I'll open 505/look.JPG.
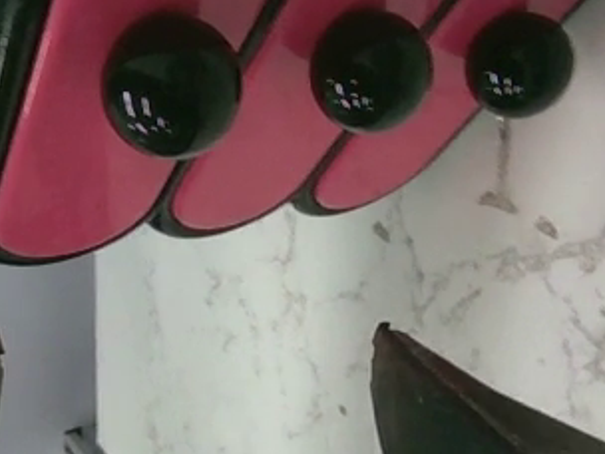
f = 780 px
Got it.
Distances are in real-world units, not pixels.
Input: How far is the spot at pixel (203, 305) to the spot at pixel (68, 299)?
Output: 24.0 cm
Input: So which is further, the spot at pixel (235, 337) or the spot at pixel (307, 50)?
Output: the spot at pixel (235, 337)
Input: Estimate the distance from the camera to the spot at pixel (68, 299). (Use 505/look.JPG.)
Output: 66.0 cm
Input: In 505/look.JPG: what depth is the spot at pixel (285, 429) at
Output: 41.8 cm
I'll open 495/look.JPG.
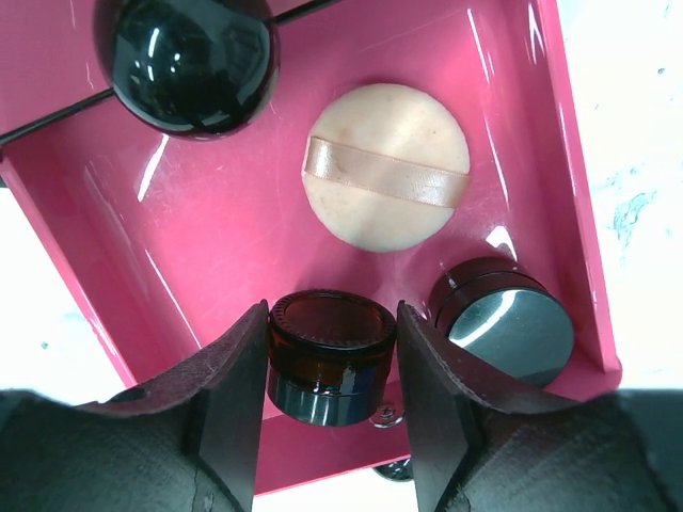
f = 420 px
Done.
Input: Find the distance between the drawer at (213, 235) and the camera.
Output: 16.7 cm
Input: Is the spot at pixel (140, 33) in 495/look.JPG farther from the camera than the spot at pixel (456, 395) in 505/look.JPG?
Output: nope
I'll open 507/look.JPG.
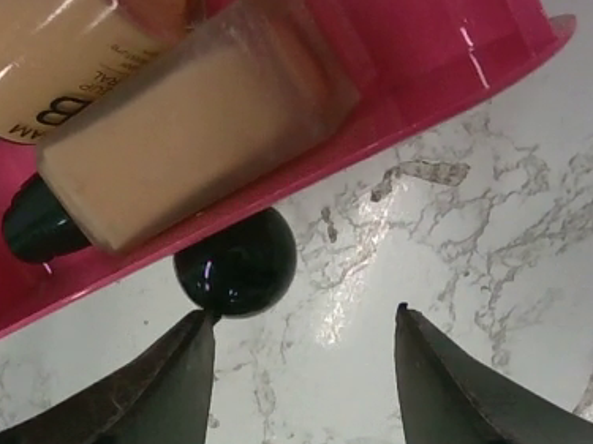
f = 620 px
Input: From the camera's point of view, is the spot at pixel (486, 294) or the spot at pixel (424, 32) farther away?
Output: the spot at pixel (486, 294)
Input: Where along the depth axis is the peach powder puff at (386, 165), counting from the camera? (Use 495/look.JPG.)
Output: 14.5 cm
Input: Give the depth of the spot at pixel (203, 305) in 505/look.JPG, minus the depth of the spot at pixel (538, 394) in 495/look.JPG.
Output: 39.4 cm
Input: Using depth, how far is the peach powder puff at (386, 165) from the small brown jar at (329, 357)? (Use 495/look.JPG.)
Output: 6.8 cm
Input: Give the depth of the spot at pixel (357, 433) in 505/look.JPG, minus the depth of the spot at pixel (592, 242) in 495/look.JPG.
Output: 23.4 cm
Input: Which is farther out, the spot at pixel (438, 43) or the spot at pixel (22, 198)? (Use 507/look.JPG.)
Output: the spot at pixel (22, 198)
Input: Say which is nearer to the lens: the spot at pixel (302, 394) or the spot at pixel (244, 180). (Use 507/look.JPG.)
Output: the spot at pixel (244, 180)
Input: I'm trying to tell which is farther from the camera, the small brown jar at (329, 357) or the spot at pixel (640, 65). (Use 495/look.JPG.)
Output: the spot at pixel (640, 65)
